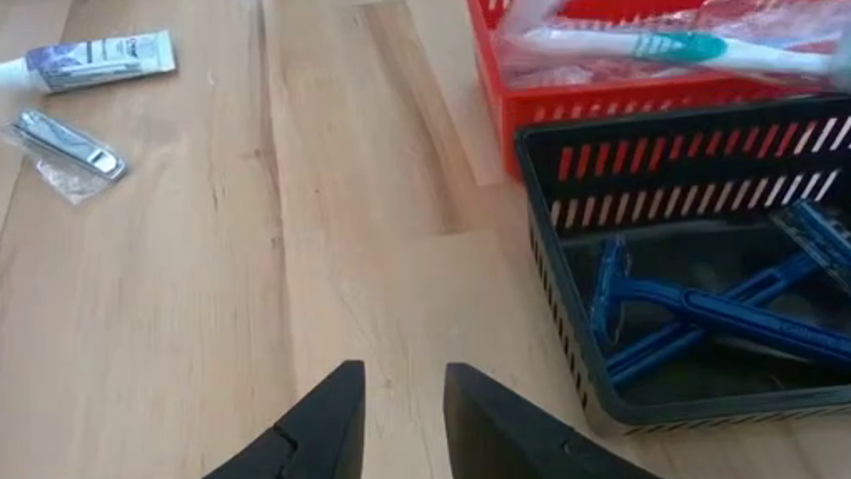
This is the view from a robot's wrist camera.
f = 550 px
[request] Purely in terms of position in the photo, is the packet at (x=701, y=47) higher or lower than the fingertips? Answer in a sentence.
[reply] The packet at (x=701, y=47) is higher in the photo.
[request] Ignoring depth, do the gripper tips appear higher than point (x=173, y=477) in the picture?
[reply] Yes.
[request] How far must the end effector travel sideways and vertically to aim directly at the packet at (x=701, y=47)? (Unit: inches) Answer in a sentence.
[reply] Move 4.5 inches right and 2.7 inches up to align with the packet at (x=701, y=47).
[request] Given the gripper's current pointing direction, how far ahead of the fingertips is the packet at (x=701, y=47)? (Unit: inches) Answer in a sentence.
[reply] That'd be 4.9 inches.
